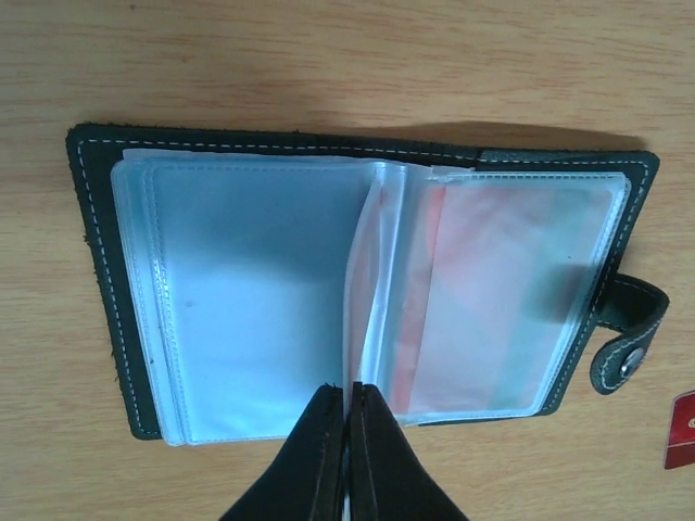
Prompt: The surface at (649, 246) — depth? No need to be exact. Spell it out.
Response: One hundred forty-one millimetres

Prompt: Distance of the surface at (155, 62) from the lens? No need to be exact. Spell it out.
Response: Ninety-six millimetres

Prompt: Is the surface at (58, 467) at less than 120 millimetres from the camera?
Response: No

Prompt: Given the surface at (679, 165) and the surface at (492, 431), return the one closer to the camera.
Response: The surface at (679, 165)

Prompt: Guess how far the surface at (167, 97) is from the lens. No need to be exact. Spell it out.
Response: One hundred millimetres

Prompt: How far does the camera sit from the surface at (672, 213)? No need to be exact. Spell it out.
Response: One hundred thirty-five millimetres

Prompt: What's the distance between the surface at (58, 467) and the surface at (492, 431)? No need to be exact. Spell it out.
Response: One hundred sixty-five millimetres

